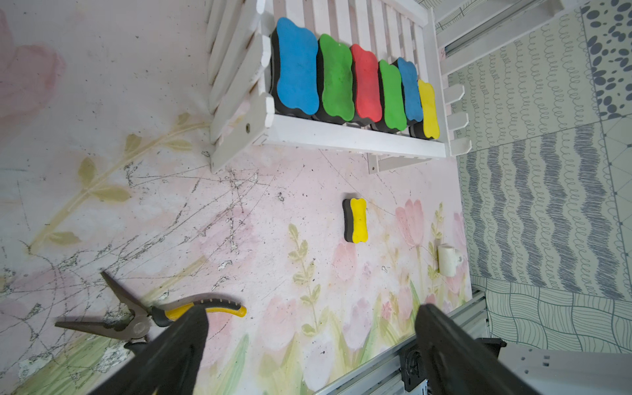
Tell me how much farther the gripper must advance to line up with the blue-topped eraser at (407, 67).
~23.8 cm.
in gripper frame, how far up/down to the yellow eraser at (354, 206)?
10.1 cm down.
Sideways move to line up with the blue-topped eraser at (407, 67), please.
11.4 cm right.
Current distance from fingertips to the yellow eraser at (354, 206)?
~29.0 cm.
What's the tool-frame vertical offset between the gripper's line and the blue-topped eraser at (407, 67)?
9.3 cm up.
